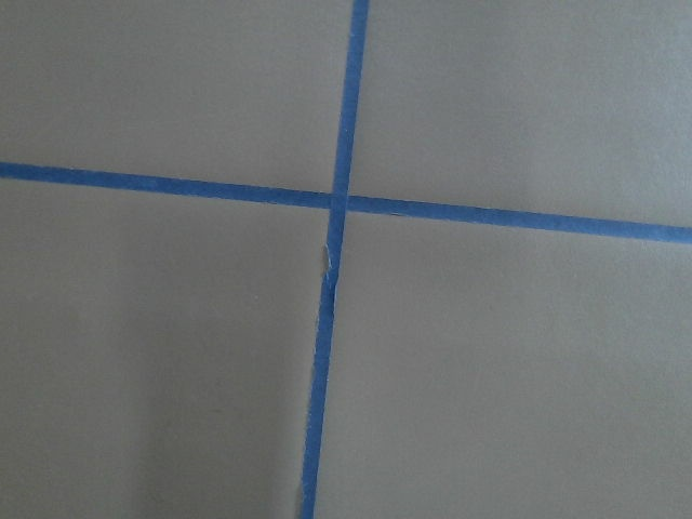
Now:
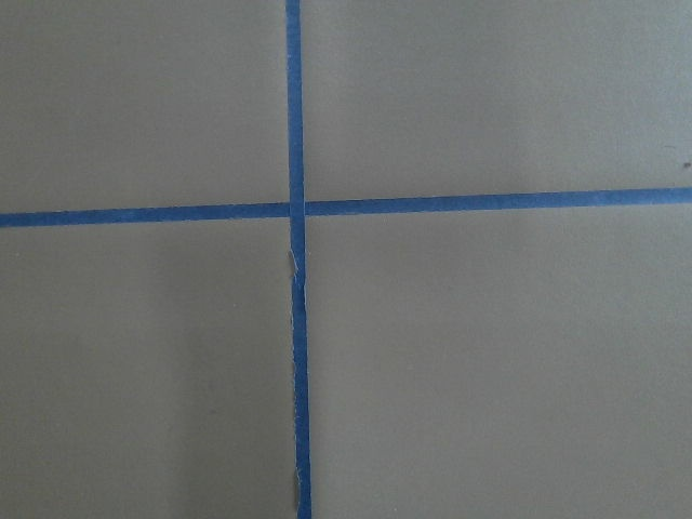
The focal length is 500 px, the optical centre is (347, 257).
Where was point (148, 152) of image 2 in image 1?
[181, 117]
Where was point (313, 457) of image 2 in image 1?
[321, 473]
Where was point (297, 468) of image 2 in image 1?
[303, 483]
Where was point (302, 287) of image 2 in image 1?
[333, 287]
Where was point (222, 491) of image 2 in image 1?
[216, 499]
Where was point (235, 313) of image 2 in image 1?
[256, 306]
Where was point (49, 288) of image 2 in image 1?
[48, 252]
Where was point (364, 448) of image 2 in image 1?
[378, 468]
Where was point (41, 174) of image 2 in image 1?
[56, 124]
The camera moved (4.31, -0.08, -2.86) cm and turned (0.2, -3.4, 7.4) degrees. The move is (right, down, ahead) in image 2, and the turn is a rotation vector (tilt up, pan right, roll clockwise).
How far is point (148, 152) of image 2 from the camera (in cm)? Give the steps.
Same point in image 1: (181, 117)
Lens distortion: small
Corrected for the turn = (181, 117) rotated by (-0.2, 3.4, -7.4) degrees = (197, 142)
Disparity in x = 197 − 148 = 49 px
Pixels from centre = 197 − 347 = -150 px
Depth = (focal length × move right − pixels from centre × move ahead) / disparity = (500 × 4.31 − (-150) × (-2.86)) / 49 = (2155 − 429) / 49 = 1726 / 49 = 35.2 cm
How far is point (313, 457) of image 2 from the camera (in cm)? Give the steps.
Same point in image 1: (321, 473)
Lens distortion: small
Corrected for the turn = (321, 473) rotated by (-0.2, 3.4, -7.4) degrees = (379, 475)
Disparity in x = 379 − 313 = 66 px
Pixels from centre = 379 − 347 = 32 px
Depth = (focal length × move right − pixels from centre × move ahead) / disparity = (500 × 4.31 − 32 × (-2.86)) / 66 = (2155 − (-91.52)) / 66 = 2246.52 / 66 = 34.0 cm
